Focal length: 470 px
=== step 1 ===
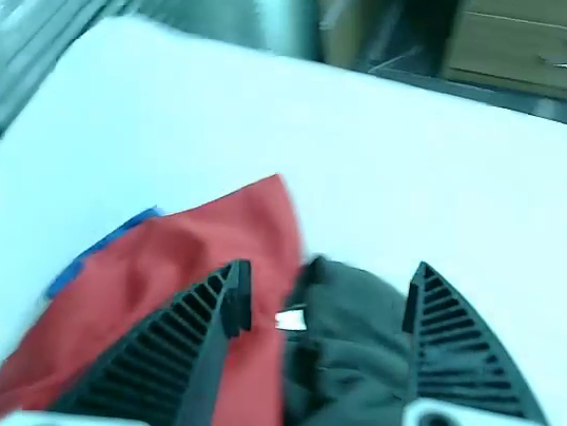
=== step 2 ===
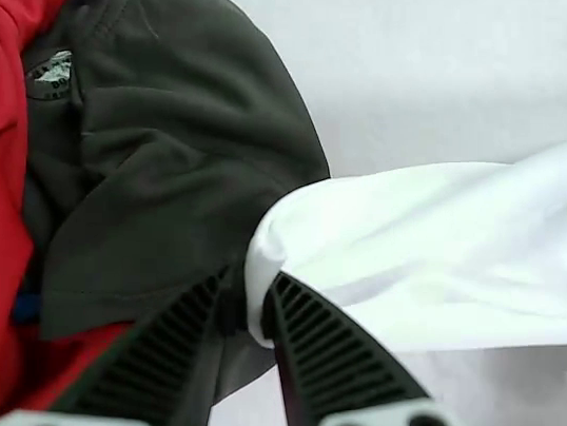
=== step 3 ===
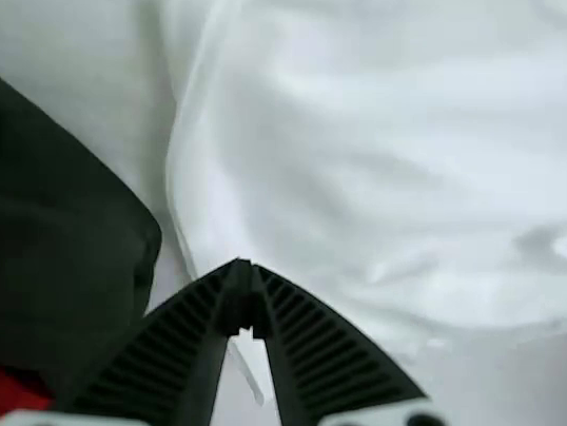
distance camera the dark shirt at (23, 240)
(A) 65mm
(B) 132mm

B

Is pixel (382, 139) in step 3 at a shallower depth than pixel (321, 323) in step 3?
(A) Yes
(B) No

B

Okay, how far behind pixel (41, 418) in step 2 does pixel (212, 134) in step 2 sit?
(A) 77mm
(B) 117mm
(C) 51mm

B

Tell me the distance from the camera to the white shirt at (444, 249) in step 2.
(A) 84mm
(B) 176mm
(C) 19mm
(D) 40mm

B

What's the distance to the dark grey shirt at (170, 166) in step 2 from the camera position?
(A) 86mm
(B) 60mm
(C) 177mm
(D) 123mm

C

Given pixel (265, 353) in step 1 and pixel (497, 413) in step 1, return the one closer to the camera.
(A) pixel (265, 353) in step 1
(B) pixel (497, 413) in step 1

B

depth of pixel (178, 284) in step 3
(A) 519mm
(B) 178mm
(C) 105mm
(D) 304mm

B

